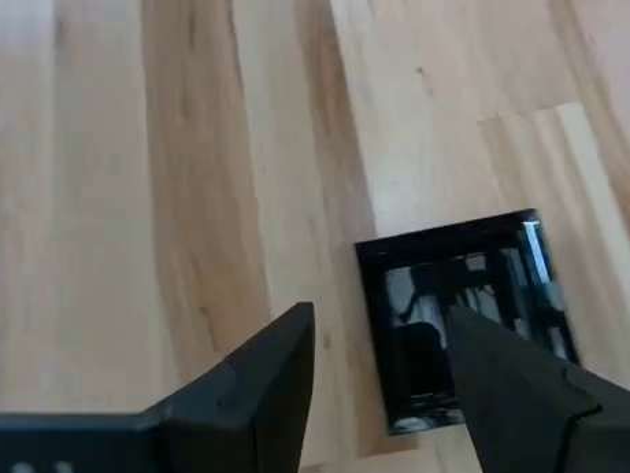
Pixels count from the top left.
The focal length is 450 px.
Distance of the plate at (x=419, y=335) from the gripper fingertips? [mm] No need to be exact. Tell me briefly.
Distance from the fingertips to the plate at (x=419, y=335): 39 millimeters.
